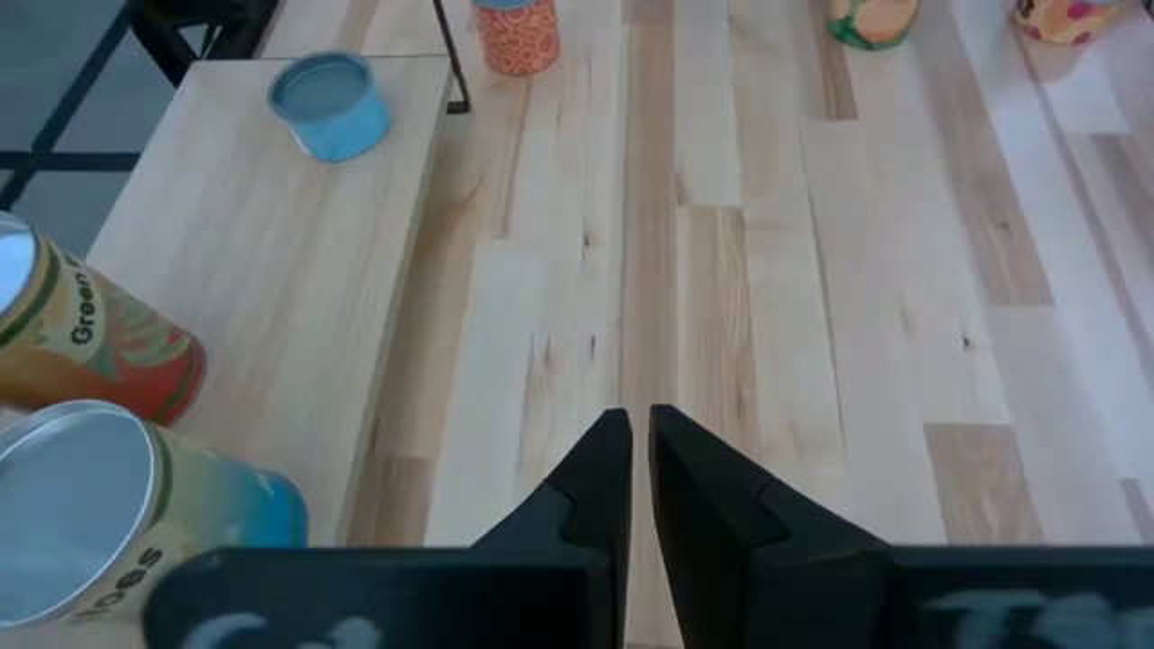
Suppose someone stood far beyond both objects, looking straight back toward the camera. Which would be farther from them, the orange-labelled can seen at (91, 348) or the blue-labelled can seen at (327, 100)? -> The orange-labelled can.
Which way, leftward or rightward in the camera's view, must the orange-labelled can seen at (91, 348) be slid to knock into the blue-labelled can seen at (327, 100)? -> Rightward.
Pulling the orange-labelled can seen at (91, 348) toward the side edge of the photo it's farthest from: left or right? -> Right.
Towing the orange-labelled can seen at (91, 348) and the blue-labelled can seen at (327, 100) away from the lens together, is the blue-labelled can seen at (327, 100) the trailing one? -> No.
